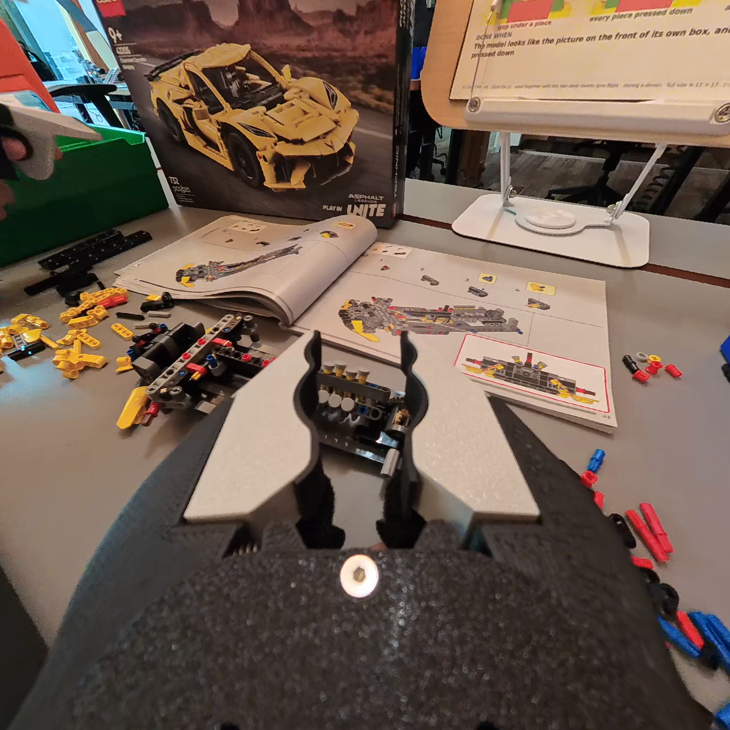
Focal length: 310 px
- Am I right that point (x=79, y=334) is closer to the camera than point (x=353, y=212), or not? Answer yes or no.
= Yes
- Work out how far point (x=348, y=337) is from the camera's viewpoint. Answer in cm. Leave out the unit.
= 27.2
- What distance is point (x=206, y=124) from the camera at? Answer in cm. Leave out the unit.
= 41.7
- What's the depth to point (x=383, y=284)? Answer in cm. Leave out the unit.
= 32.5
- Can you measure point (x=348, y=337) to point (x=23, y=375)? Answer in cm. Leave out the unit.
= 27.9
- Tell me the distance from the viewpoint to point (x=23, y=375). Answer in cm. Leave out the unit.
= 26.1
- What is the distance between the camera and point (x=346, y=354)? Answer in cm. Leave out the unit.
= 26.4
